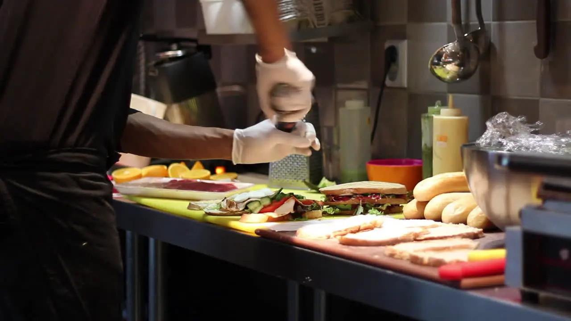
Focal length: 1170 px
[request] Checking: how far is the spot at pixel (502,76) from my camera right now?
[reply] Around 253.4 centimetres.
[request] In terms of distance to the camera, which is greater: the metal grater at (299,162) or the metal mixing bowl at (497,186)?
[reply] The metal grater.
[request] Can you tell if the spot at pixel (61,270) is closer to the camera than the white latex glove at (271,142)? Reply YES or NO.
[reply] YES.
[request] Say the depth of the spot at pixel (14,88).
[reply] Around 204.9 centimetres.
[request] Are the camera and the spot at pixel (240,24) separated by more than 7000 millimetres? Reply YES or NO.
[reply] NO.
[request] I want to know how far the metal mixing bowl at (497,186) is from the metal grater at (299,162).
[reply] Around 85.5 centimetres.
